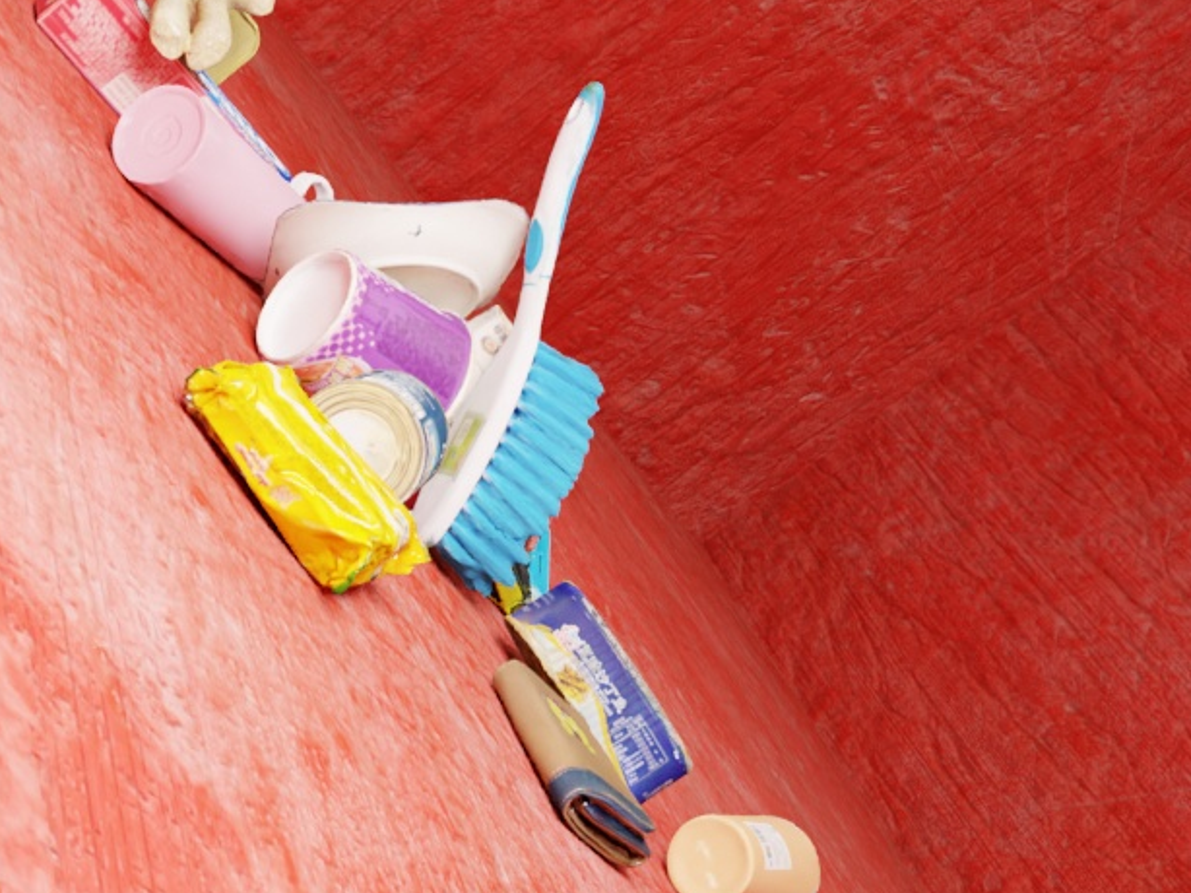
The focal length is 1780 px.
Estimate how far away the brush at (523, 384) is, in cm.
112.1
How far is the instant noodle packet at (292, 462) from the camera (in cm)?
87.1
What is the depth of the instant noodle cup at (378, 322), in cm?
108.7
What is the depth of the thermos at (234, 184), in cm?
114.4
